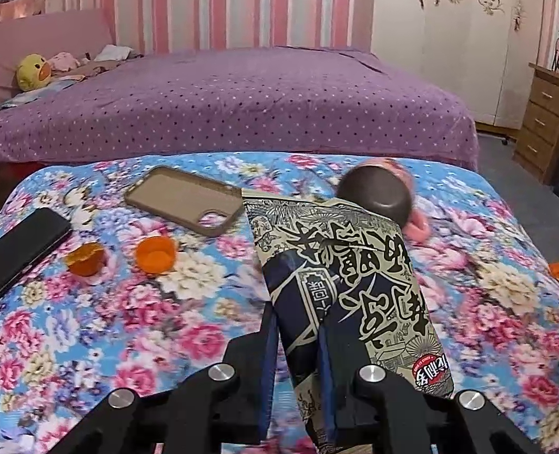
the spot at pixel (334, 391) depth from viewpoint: 0.072 m.
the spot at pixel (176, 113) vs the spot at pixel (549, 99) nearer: The spot at pixel (176, 113).
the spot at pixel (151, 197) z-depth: 0.360 m.
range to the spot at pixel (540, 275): 0.251 m.
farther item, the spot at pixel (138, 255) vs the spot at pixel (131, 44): The spot at pixel (131, 44).
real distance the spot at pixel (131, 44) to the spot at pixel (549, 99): 3.312 m.
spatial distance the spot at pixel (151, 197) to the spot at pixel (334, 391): 0.339 m.
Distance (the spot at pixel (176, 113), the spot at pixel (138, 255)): 0.738 m.
